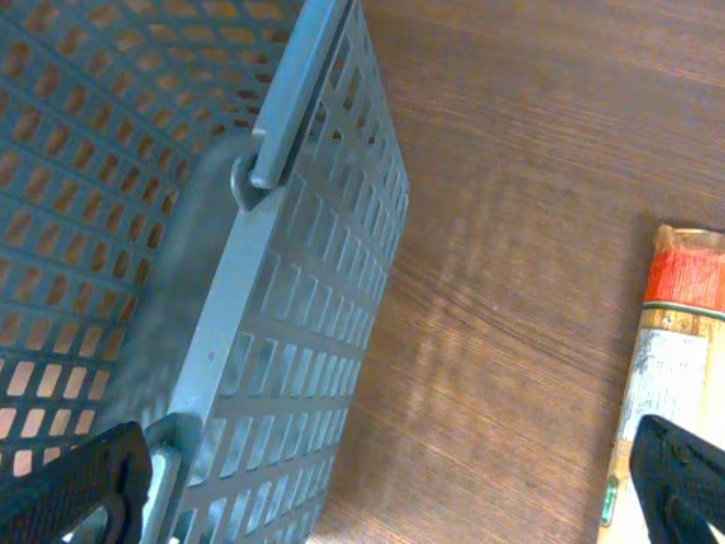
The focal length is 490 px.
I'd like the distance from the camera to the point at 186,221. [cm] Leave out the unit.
49.6
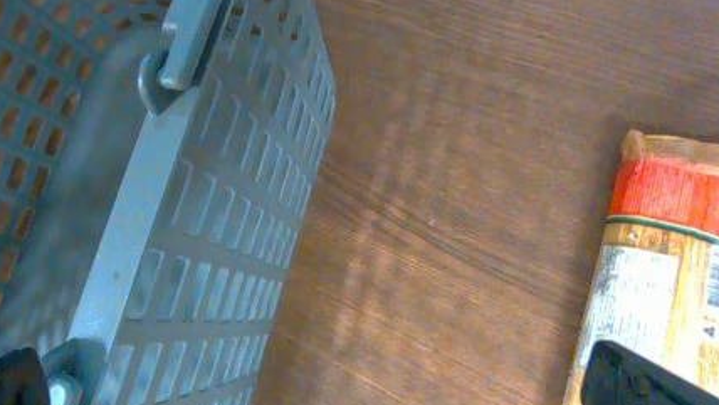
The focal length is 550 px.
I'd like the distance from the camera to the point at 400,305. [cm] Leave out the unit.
41.2
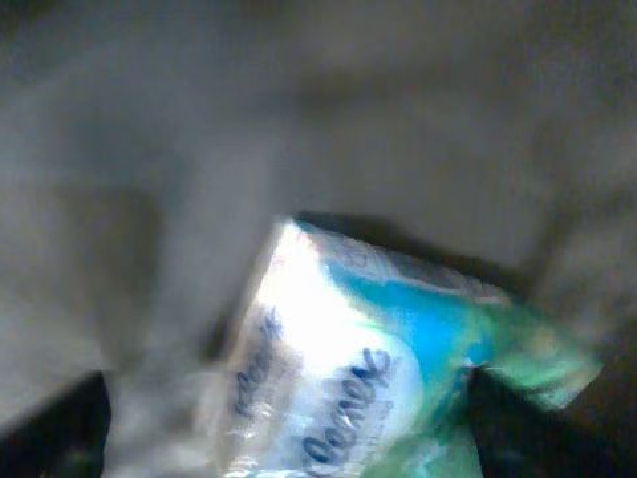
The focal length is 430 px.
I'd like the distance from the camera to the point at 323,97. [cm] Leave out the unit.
8.3
